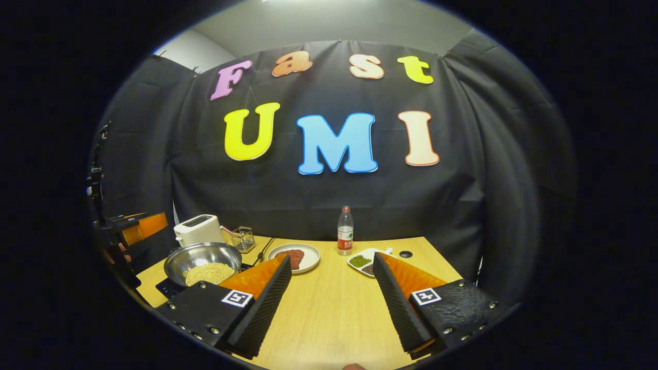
(1) What's the range from the camera to the spot at pixel (240, 90) (cm)?
Solution: 70.1
(2) Give me the range from the camera to the spot at pixel (280, 111). Give it in cm.
Solution: 70.5
(3) Under 60 centimetres from the camera, the spot at pixel (294, 161)? Reply YES or NO.
Solution: NO
(4) Depth estimate for the spot at pixel (368, 225), please. Give it in cm.
Solution: 72.2
(5) How far does the spot at pixel (212, 88) lie from the point of view of this shot (cm)?
Solution: 66.6
(6) what is distance of the spot at pixel (434, 101) to the camera
Give it in cm.
Solution: 60.6
(7) How far does the spot at pixel (368, 225) sit from the spot at pixel (280, 111) (cm)?
Solution: 74.9
(8) How much is the distance from the spot at pixel (212, 88) to the spot at pixel (294, 161) (cm)?
Solution: 86.7
